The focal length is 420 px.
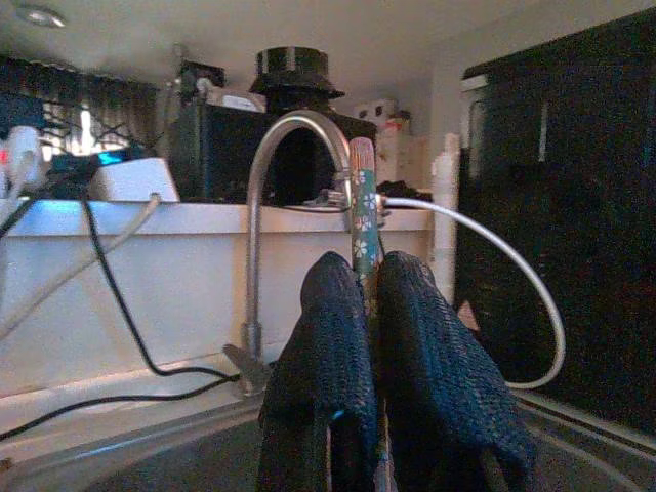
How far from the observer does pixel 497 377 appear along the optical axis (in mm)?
64

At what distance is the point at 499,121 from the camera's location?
54.6 centimetres

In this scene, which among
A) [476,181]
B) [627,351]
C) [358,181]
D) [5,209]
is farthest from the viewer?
[476,181]

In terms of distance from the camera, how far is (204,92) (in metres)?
0.62

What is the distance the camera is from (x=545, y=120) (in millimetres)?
497

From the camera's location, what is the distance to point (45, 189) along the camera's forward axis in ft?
1.34

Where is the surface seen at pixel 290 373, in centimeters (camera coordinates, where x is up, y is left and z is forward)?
(-2.0, 0.6, 6.6)

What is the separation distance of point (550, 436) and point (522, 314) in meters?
0.15

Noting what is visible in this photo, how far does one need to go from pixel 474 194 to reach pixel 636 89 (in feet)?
0.72

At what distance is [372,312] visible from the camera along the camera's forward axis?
87 mm

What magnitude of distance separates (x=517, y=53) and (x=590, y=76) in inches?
3.96

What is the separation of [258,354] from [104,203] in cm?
25.1

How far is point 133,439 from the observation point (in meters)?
0.43

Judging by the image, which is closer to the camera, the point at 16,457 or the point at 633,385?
the point at 16,457

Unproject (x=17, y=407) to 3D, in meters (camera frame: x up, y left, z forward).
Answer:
(-0.161, 0.318, 0.424)

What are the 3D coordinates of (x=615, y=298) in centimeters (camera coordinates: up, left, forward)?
(-5.5, -32.1, 46.1)

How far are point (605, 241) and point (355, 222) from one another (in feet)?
1.54

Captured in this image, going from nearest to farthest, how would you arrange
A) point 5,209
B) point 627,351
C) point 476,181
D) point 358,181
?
point 358,181
point 5,209
point 627,351
point 476,181

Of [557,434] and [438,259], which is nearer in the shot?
[557,434]

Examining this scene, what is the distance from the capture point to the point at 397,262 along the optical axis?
9.2cm

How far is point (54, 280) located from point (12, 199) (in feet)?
0.28

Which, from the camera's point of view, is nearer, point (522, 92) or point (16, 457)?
point (16, 457)

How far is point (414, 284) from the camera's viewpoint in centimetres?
8.2
